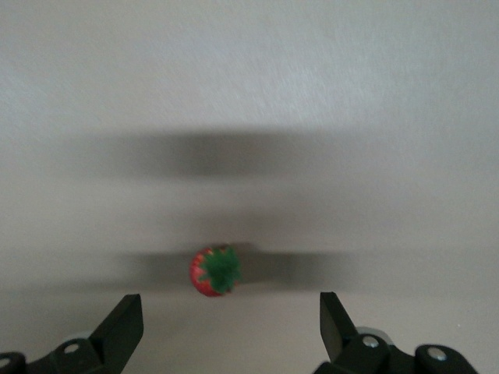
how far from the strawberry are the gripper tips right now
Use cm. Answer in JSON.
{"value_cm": 2.9}
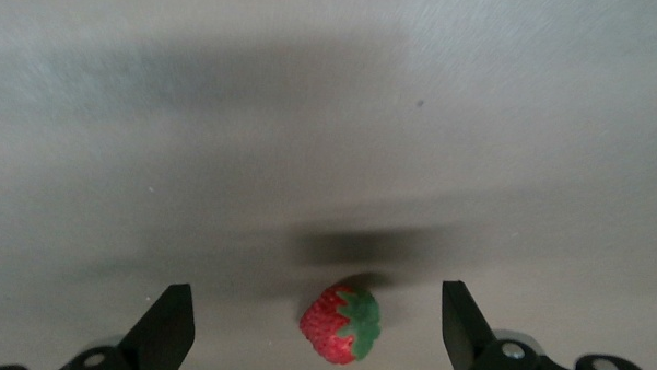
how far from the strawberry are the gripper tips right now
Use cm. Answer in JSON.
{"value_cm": 2.6}
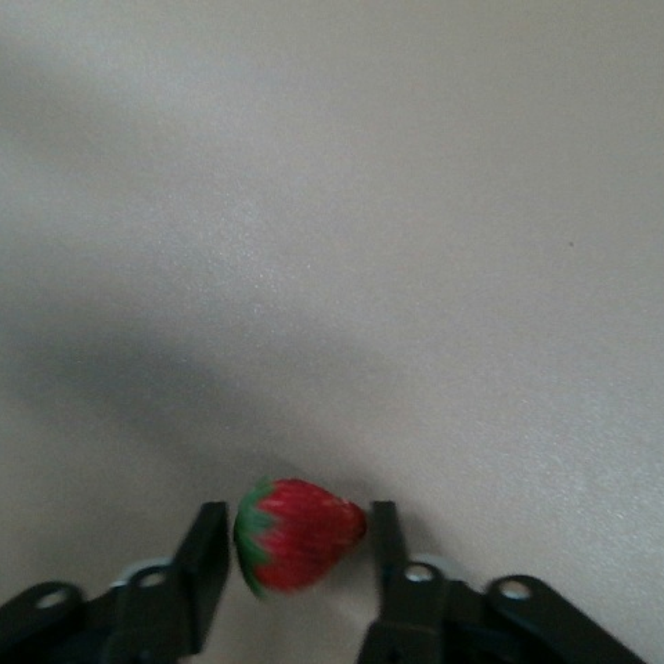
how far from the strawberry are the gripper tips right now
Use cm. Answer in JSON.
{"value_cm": 2.8}
